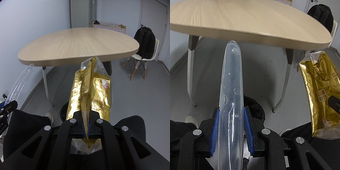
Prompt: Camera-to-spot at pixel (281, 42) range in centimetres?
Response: 21.0

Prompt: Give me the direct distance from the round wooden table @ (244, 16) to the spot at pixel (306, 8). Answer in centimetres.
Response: 248.8

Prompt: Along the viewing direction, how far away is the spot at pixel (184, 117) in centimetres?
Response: 72.9

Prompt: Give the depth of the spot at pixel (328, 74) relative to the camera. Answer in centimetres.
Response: 18.1

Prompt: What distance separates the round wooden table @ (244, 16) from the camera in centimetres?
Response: 25.2

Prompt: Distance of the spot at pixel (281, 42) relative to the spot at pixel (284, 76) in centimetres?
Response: 109.4

